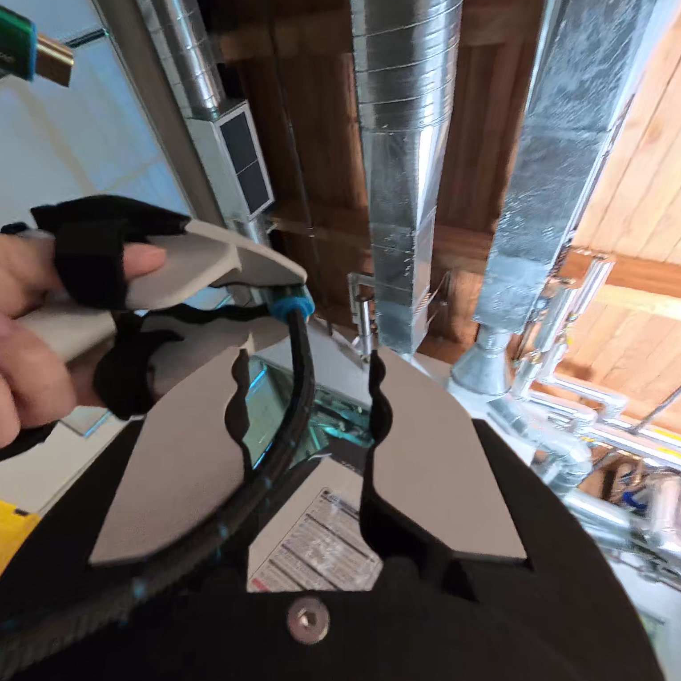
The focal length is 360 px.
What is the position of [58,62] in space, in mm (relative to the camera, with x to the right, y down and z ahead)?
(-103, -100, 131)

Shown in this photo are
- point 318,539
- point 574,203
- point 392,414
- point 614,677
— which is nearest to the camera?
point 614,677

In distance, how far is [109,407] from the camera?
14.0 centimetres

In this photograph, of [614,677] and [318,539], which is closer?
[614,677]

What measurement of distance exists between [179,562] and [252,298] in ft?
13.25

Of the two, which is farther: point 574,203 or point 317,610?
point 574,203

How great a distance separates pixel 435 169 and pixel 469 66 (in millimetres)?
646

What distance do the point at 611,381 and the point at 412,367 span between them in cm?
365.3

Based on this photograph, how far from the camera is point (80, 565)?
54 mm

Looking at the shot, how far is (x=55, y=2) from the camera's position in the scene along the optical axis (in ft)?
7.05

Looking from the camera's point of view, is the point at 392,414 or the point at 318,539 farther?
the point at 318,539

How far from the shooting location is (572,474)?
8.765 ft

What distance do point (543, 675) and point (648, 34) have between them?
1.90m

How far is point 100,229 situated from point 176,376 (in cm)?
6.3

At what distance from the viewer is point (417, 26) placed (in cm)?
152.7

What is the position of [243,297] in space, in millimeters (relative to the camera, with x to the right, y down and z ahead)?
(-1098, -454, 3927)

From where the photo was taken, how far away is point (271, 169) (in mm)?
3373

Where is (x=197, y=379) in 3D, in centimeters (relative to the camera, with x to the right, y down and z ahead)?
(-4.4, 1.2, 10.4)

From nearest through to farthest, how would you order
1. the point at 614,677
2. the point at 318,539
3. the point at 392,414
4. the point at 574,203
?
1. the point at 614,677
2. the point at 392,414
3. the point at 318,539
4. the point at 574,203

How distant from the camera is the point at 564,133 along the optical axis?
5.273 ft

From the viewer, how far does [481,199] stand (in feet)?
8.56

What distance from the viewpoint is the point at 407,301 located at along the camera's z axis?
2596 mm

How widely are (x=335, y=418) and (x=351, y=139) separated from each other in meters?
3.24
